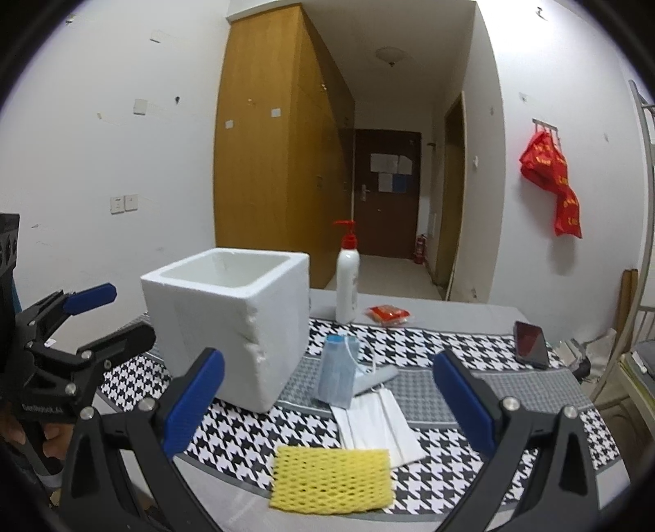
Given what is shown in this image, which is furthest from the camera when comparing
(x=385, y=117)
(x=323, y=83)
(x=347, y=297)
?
(x=385, y=117)

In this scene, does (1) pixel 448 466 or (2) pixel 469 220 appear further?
(2) pixel 469 220

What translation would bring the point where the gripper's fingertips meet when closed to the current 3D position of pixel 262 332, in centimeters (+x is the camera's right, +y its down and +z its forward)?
(-6.8, 1.9, 11.6)

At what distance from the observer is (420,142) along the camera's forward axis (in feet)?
10.762

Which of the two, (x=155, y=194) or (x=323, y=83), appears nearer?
(x=155, y=194)

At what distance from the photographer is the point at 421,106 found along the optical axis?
3.066 meters

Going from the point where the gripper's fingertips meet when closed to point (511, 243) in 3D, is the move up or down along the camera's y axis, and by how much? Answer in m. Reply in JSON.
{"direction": "up", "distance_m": 0.234}

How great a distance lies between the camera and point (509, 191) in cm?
104.4

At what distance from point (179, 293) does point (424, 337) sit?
41.5cm

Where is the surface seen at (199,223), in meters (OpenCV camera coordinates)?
(-0.870, -0.374, 1.516)

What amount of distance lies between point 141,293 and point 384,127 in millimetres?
3836

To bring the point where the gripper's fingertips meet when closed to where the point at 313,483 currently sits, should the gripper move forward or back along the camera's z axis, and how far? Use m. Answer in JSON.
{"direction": "forward", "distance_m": 0.044}

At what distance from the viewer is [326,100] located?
6.401 feet

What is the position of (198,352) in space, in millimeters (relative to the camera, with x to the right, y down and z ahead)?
(-153, 87, 259)

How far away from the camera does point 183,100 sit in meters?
1.067

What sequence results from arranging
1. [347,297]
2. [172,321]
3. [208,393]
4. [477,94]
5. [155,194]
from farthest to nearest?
[477,94], [155,194], [347,297], [172,321], [208,393]

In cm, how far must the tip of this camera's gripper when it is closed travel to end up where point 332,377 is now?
17.0

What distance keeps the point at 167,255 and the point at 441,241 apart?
8.874 ft

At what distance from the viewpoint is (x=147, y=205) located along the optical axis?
1.049m

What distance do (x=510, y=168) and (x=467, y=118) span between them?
90.1cm

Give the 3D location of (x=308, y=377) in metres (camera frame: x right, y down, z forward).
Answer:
(-0.028, 0.145, 0.345)

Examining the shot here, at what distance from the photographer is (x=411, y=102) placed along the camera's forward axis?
3087mm

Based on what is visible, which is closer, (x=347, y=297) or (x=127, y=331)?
(x=127, y=331)

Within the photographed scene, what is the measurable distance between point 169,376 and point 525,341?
0.649 m

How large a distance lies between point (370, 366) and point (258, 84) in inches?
69.87

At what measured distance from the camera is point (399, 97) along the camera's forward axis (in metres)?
3.012

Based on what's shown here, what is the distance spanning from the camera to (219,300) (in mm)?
224
